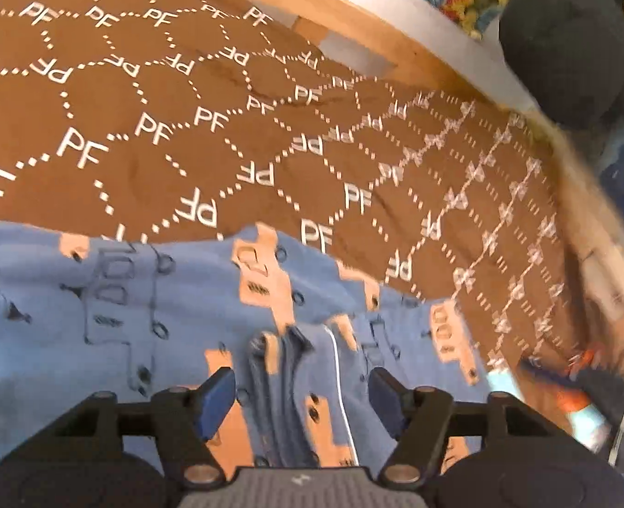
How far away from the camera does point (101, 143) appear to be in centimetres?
18.8

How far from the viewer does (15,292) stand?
112 millimetres

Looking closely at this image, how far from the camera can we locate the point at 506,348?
1.091 ft

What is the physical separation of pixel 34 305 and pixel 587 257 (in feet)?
2.574

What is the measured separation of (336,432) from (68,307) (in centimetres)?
16.0

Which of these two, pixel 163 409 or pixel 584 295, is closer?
pixel 163 409

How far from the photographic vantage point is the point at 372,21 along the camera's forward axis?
0.429 m

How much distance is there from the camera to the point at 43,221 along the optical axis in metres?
0.143

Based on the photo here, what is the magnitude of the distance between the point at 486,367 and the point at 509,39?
0.439 metres

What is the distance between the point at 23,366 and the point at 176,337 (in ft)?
0.281

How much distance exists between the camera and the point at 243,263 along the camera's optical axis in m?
0.219

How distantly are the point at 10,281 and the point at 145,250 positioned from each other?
77mm

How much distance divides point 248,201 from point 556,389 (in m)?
0.403

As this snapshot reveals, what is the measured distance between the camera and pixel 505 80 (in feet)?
2.021

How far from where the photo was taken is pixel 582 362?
0.345 metres

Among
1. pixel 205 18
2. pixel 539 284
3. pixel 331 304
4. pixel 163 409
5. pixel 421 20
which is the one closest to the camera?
pixel 163 409

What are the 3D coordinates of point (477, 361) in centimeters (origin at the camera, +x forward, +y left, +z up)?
(28.7, -15.8, -9.8)

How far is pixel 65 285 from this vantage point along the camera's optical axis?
135mm

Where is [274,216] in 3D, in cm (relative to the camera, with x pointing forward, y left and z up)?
(26.8, 2.9, 3.0)

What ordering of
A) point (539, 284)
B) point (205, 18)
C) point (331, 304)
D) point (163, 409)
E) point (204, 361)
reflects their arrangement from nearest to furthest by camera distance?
point (163, 409) < point (204, 361) < point (331, 304) < point (205, 18) < point (539, 284)

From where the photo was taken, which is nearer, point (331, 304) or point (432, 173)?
point (331, 304)

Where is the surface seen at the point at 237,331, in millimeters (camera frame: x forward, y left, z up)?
(196, 44, -45)

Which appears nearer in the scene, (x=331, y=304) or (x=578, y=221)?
(x=331, y=304)
